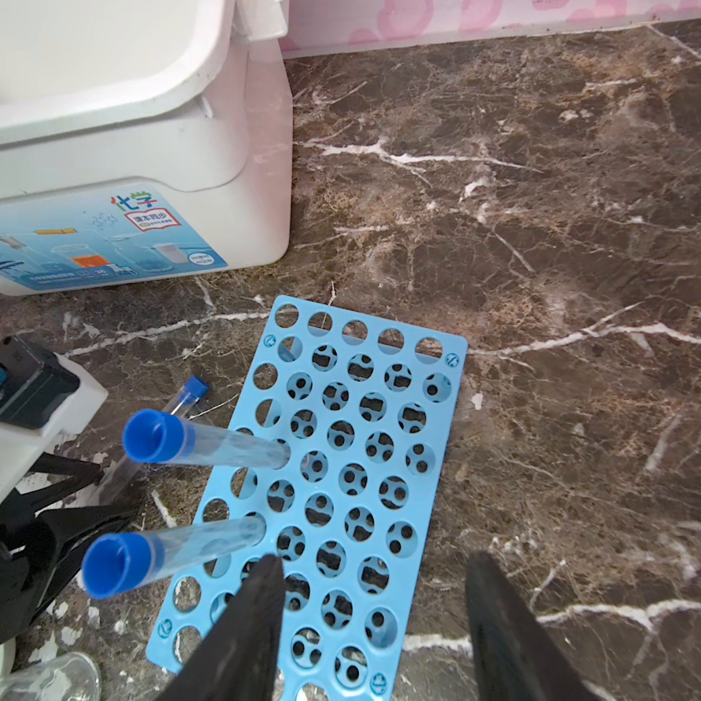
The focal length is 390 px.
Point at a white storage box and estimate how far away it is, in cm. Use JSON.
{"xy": [61, 144], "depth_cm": 19.6}
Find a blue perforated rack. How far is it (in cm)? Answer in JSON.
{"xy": [353, 381], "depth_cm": 23.3}
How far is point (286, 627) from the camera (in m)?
0.198
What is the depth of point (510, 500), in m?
0.255
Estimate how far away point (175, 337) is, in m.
0.328
